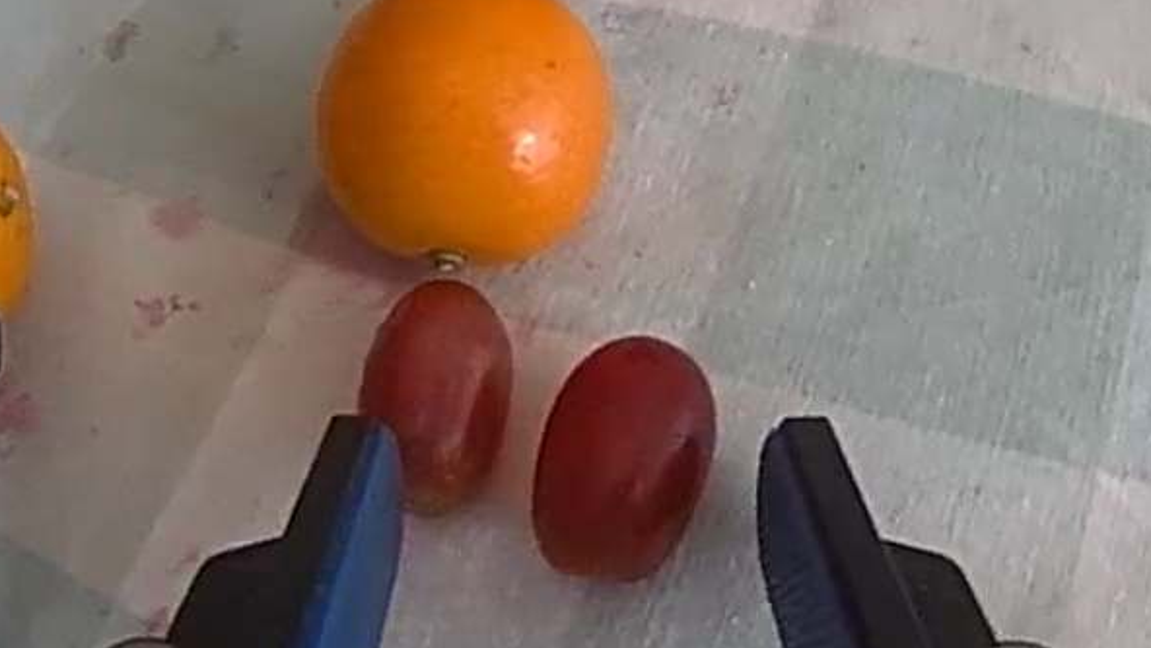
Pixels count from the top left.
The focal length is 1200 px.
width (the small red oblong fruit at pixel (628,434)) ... 0.02 m.
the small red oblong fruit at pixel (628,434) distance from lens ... 0.12 m.
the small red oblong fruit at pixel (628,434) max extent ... 0.03 m.
